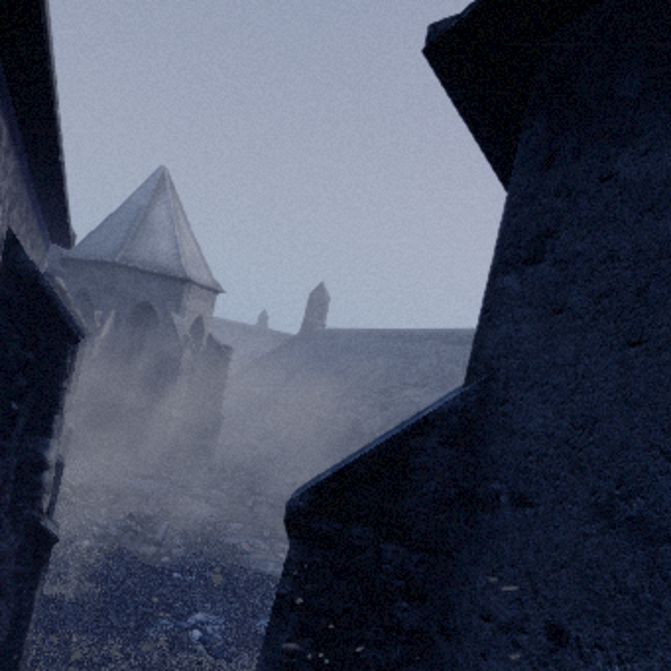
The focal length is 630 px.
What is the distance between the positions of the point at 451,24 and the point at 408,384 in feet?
93.3

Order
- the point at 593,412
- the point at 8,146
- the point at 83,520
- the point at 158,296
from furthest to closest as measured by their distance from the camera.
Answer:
the point at 158,296
the point at 83,520
the point at 8,146
the point at 593,412

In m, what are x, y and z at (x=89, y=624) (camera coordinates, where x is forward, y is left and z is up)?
(9.21, 3.92, -4.62)

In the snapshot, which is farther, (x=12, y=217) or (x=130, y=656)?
(x=130, y=656)

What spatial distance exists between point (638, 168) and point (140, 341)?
2287 cm

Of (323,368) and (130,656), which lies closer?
(130,656)

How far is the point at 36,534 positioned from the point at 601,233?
692 centimetres

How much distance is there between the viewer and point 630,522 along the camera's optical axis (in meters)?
2.93

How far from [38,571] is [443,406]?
5.94 m

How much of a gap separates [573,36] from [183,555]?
13.3m

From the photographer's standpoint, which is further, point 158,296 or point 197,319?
point 197,319

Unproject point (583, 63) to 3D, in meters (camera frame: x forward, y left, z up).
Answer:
(4.07, -1.41, 1.55)

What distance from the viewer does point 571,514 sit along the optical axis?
3.24 m

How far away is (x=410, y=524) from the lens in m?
3.98

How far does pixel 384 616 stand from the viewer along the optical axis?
12.9 feet

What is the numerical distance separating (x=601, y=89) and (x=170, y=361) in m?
21.8

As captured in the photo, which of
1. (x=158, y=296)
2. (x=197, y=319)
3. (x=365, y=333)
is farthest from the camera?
(x=365, y=333)

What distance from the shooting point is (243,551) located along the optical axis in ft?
49.8

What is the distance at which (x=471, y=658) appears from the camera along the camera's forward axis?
3591 millimetres

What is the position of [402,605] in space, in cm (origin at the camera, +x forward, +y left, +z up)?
(395, -42, -174)

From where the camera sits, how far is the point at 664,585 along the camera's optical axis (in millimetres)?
2708

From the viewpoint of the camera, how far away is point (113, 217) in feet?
83.6

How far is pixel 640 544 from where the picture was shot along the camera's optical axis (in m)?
2.86
